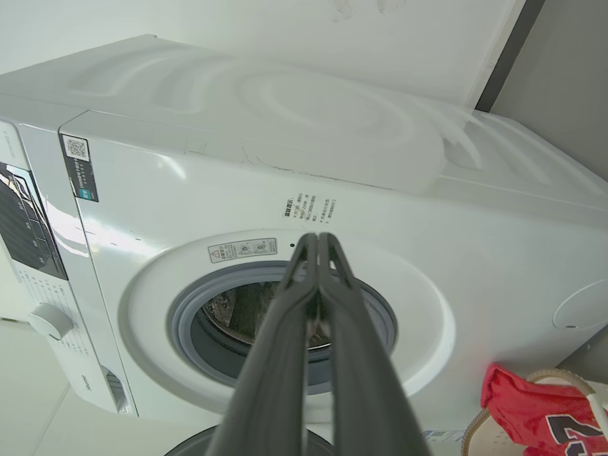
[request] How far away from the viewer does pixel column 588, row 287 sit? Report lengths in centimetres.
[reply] 38 centimetres, roughly.
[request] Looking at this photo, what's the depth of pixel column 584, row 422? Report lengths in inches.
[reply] 15 inches.
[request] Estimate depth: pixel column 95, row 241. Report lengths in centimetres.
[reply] 35 centimetres, roughly.
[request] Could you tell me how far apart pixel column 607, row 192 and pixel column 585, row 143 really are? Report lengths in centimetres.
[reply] Estimated: 15 centimetres.
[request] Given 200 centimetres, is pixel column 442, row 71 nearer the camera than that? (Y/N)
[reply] Y
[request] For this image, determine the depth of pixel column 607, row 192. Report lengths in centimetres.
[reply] Looks like 45 centimetres.
